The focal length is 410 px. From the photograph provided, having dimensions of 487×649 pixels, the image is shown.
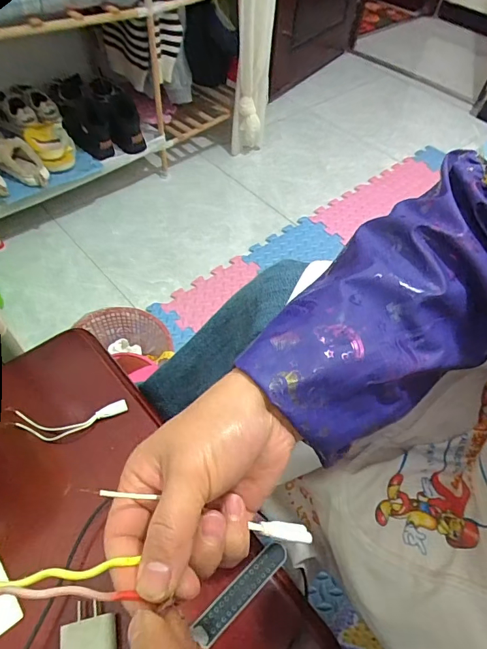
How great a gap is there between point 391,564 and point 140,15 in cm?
96.3

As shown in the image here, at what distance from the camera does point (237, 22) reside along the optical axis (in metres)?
0.942

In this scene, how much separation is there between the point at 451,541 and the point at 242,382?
0.220 m

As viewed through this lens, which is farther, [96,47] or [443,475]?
[96,47]

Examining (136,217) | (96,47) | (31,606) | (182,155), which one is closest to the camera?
(31,606)

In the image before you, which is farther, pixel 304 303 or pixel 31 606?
pixel 31 606

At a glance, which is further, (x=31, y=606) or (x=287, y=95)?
(x=287, y=95)

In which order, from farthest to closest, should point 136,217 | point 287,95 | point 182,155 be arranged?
point 287,95 > point 182,155 > point 136,217

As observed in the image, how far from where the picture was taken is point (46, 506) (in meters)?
0.418

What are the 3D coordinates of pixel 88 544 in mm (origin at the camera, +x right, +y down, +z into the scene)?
(-142, 201, 377)

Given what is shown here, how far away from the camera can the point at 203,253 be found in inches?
46.17

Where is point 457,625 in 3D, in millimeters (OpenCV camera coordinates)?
(143, 201, 275)

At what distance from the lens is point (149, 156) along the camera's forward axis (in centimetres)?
118.3

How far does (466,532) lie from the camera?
305 millimetres

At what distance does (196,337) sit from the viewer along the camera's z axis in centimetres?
44.7

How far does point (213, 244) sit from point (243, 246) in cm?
8.8

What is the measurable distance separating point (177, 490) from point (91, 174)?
1.025m

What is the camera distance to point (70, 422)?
1.386ft

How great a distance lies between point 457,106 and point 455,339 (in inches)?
67.15

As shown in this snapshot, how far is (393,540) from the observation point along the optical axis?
332 mm

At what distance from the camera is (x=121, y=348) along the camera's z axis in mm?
906

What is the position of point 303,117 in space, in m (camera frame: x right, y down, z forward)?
(0.209, -0.717, 1.426)

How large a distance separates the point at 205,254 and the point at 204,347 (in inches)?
30.01
